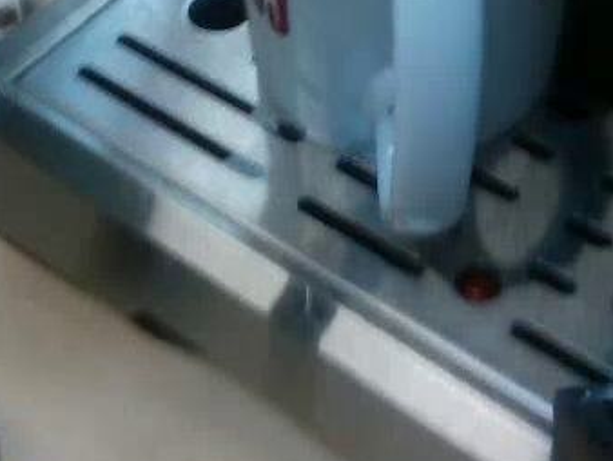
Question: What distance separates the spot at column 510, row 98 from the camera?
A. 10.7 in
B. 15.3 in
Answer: A

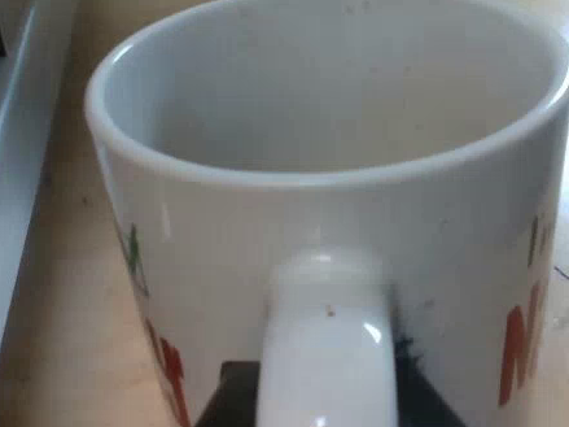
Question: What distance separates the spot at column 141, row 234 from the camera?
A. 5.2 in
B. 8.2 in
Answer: A

